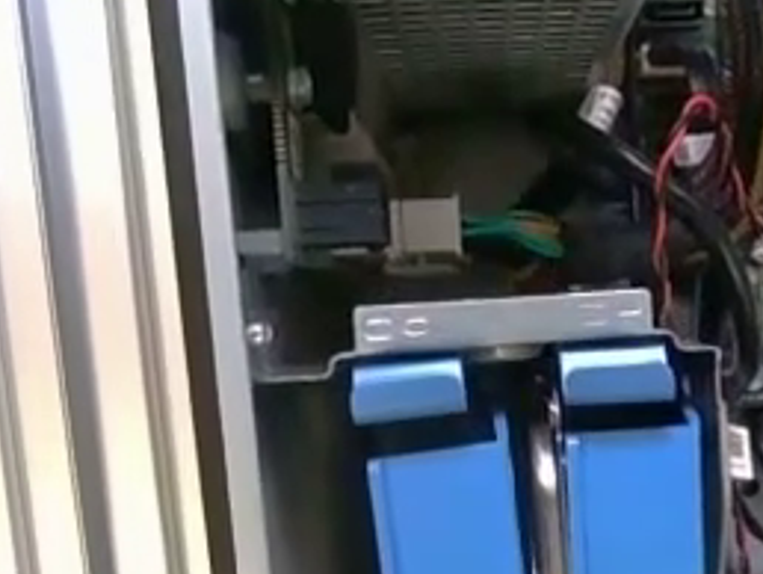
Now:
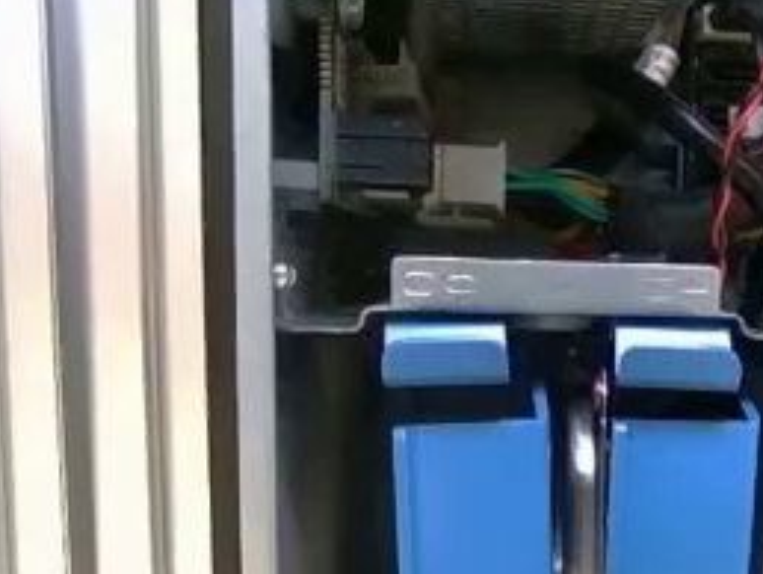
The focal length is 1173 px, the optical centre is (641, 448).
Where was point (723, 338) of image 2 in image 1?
[659, 353]
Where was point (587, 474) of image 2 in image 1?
[549, 487]
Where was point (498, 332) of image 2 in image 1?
[454, 367]
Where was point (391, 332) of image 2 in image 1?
[358, 375]
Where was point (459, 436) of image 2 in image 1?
[427, 463]
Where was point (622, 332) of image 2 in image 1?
[566, 356]
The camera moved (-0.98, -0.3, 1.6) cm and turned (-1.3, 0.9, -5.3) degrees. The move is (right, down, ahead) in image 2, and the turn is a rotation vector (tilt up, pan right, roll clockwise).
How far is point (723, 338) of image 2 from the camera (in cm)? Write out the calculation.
Same point in image 1: (659, 353)
Lens distortion: small
Without the rotation = (659, 353) rotated by (1.3, -0.9, 5.3) degrees = (651, 327)
Shift in x = 651 − 723 = -72 px
Pixels from centre = 651 − 641 = 10 px
Depth = (focal length × move right − pixels from centre × move ahead) / shift = (1173 × (-0.98) − 10 × 1.6) / (-72) = (-1149.54 − 16) / (-72) = -1165.54 / (-72) = 16.2 cm
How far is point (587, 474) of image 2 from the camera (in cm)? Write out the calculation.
Same point in image 1: (549, 487)
Lens distortion: small
Without the rotation = (549, 487) rotated by (1.3, -0.9, 5.3) degrees = (529, 451)
Shift in x = 529 − 587 = -58 px
Pixels from centre = 529 − 641 = -112 px
Depth = (focal length × move right − pixels from centre × move ahead) / shift = (1173 × (-0.98) − (-112) × 1.6) / (-58) = (-1149.54 − (-179.2)) / (-58) = -970.34 / (-58) = 16.7 cm
